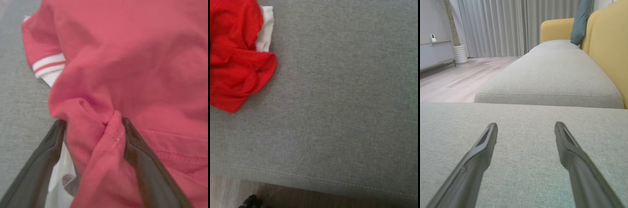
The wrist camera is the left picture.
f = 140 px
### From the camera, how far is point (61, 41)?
About 10.3 centimetres.

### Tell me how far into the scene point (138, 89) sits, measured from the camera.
About 10.1 centimetres.

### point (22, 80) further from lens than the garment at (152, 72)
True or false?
True.

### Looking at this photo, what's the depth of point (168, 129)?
About 10.0 centimetres.

